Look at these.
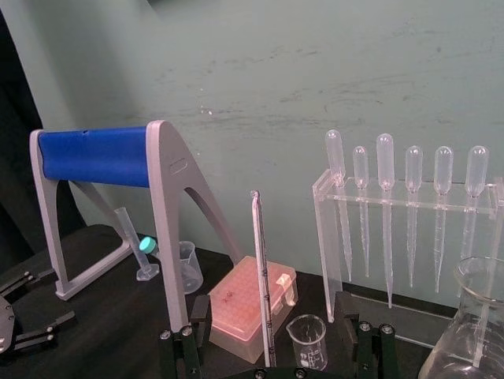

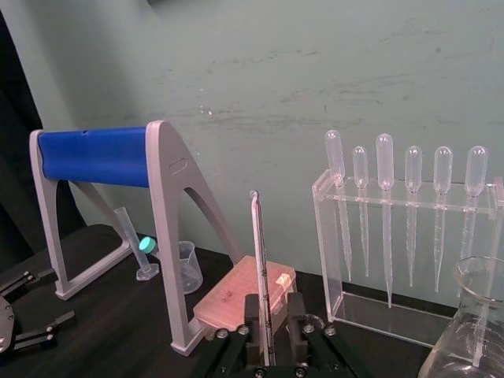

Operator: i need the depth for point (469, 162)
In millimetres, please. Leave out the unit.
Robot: 248
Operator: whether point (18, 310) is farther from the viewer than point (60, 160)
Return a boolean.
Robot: true
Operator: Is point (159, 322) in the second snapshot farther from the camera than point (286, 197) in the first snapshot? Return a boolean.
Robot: false
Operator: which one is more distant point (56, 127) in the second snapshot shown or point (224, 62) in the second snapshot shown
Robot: point (56, 127) in the second snapshot shown
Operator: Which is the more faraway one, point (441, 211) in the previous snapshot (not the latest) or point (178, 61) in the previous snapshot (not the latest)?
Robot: point (178, 61) in the previous snapshot (not the latest)
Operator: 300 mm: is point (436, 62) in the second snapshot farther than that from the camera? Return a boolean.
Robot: true
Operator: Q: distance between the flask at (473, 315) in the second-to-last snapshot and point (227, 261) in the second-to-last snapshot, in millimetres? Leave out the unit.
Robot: 388
